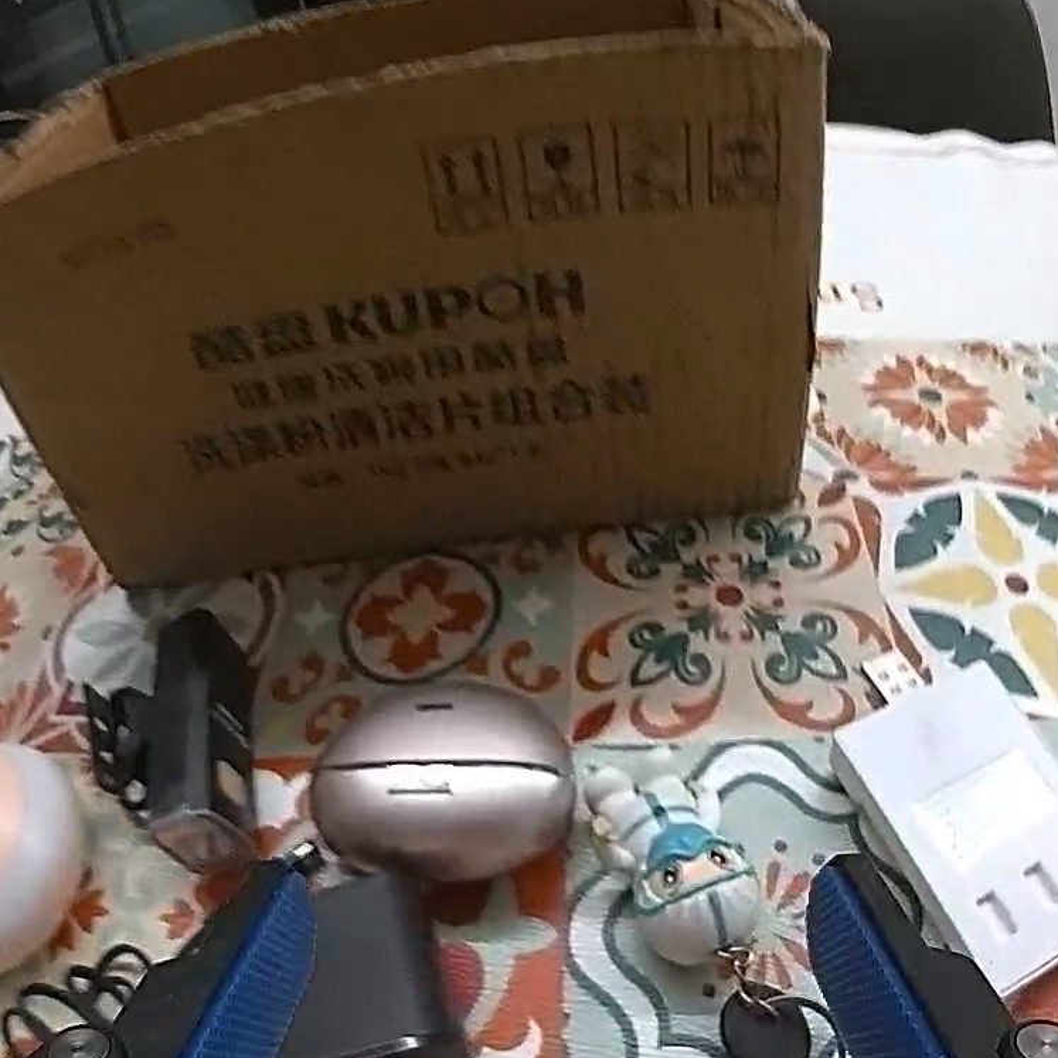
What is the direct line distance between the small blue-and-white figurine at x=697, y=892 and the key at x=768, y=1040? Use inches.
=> about 1.4 in
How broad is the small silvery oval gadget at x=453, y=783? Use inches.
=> about 2.4 in
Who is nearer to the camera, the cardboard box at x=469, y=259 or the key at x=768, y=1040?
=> the key
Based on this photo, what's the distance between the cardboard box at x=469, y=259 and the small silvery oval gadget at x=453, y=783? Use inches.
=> about 4.8 in
